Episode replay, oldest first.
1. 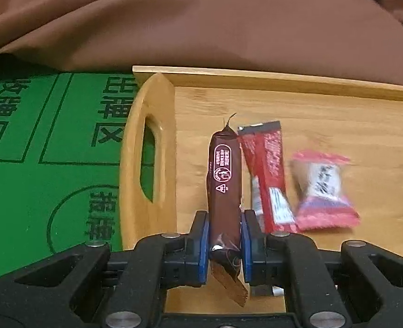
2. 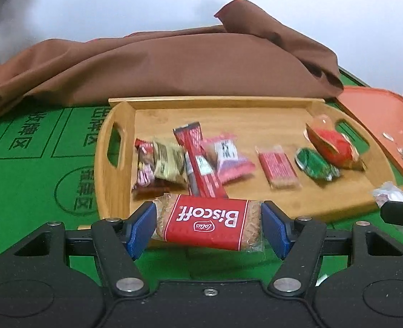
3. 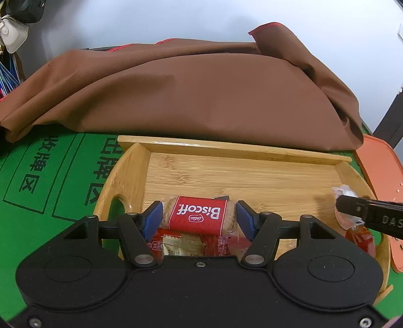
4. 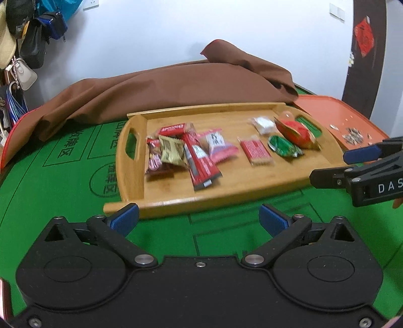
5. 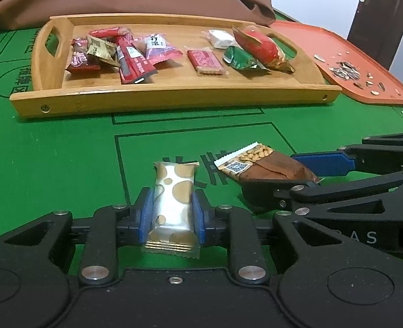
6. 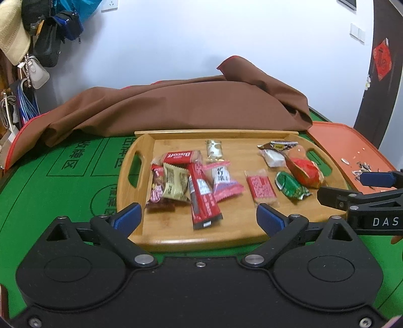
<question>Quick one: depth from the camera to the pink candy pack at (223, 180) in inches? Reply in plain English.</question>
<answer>10.1 inches or so.</answer>
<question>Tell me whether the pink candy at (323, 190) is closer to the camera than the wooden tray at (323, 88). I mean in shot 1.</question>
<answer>Yep.</answer>
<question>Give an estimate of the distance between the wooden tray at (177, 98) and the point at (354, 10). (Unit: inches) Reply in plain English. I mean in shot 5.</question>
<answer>Around 59.9 inches.</answer>
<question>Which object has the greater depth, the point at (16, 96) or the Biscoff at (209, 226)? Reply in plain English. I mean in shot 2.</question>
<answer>Looks like the point at (16, 96).</answer>
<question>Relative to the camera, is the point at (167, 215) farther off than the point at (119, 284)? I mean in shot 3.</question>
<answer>Yep.</answer>
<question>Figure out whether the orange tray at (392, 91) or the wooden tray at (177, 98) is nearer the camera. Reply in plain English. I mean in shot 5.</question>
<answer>The wooden tray is closer to the camera.</answer>
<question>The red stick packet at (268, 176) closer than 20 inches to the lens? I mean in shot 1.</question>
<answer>Yep.</answer>
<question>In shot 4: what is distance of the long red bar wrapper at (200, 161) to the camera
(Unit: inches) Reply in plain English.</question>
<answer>It's about 9.7 inches away.</answer>
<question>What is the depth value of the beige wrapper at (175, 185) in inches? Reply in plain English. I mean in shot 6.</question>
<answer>I'd estimate 9.6 inches.</answer>
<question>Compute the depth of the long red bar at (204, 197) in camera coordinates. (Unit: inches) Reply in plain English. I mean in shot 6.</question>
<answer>Looks like 9.4 inches.</answer>
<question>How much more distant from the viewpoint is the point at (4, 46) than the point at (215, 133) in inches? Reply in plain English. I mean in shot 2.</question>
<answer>Roughly 15.3 inches farther from the camera.</answer>
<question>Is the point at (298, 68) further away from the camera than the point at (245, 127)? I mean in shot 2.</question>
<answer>Yep.</answer>
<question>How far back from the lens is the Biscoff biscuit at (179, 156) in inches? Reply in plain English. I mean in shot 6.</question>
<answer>Estimated at 11.9 inches.</answer>
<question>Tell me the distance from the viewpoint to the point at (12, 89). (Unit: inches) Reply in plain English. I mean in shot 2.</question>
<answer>It's 13.3 inches away.</answer>
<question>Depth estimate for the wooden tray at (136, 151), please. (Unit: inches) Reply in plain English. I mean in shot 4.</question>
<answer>The camera is 11.0 inches from the wooden tray at (136, 151).</answer>
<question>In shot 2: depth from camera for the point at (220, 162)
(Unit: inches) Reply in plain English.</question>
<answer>I'd estimate 11.3 inches.</answer>
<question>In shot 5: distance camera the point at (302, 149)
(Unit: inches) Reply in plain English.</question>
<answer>Its depth is about 9.8 inches.</answer>
